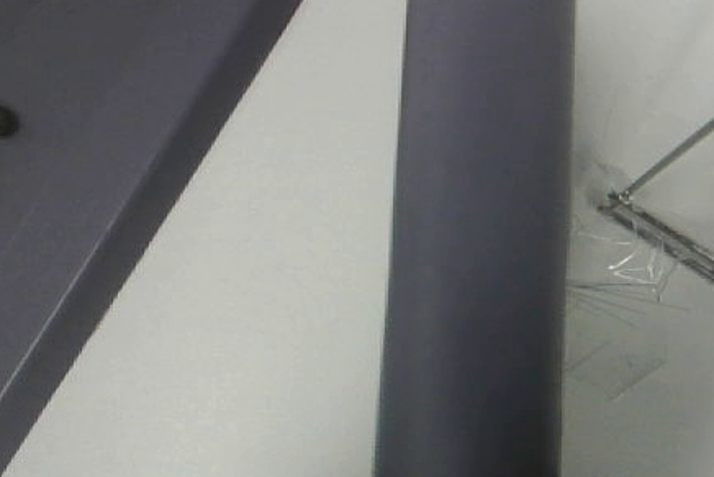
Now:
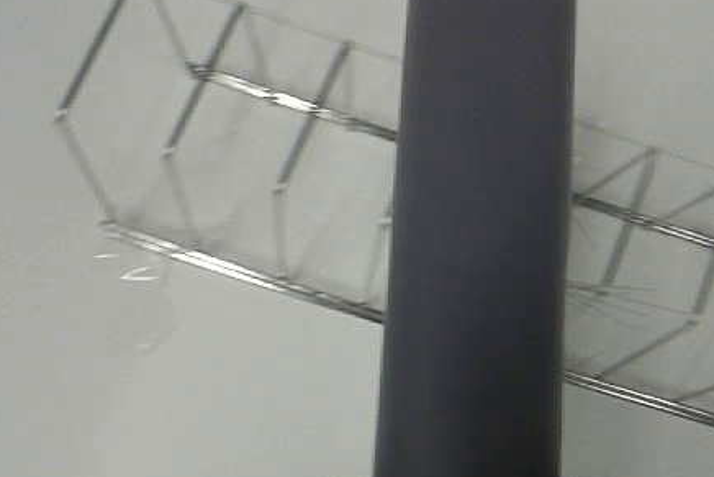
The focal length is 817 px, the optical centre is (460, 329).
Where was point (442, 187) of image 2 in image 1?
moved
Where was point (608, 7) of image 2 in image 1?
out of view
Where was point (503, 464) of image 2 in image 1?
moved
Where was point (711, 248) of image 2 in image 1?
out of view
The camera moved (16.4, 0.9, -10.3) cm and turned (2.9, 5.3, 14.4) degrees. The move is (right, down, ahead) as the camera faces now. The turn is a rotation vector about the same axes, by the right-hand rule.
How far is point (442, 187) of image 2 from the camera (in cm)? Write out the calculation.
Match in image 1: it moved, so can't triangulate
Estimated depth ≈ 11.4 cm
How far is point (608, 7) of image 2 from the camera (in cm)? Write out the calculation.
Match in image 1: out of view, so can't triangulate
Estimated depth ≈ 40.2 cm
